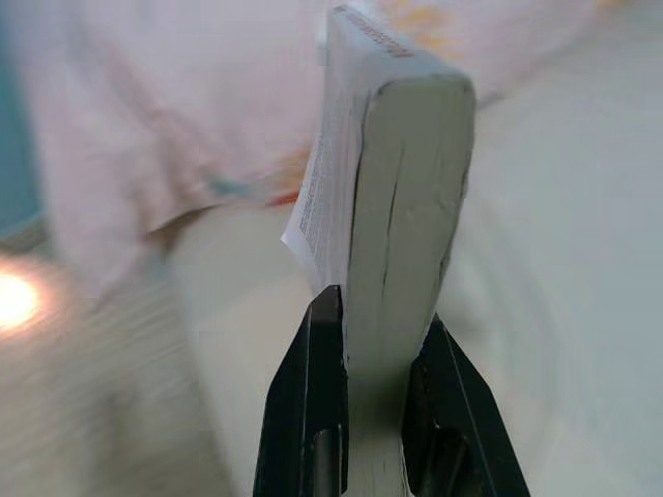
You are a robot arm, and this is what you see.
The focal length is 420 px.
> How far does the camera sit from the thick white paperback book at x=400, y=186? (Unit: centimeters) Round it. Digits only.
6
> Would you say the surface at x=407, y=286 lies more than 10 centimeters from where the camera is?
no
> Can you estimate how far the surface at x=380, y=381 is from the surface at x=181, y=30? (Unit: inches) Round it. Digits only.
9
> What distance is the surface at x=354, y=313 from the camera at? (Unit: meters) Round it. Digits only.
0.07
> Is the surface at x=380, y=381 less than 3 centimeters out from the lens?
no
